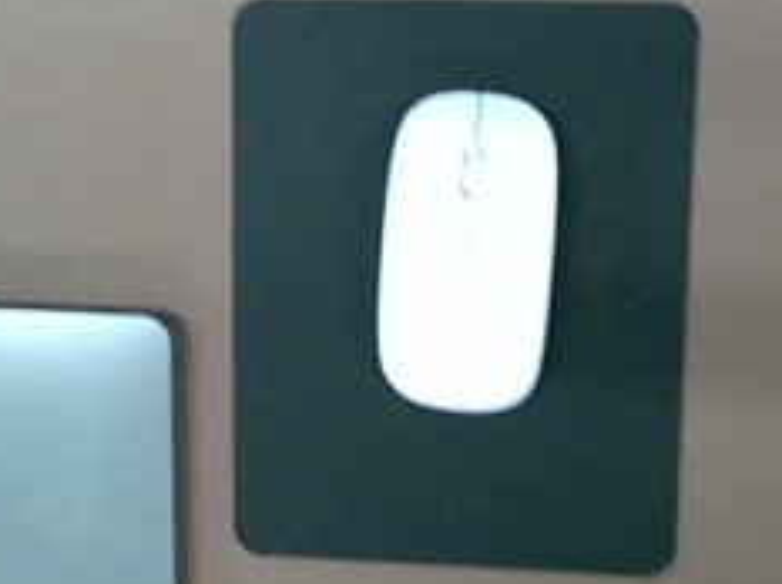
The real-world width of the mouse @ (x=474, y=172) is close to six centimetres.
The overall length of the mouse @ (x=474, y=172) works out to eleven centimetres.
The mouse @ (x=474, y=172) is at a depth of forty-five centimetres.
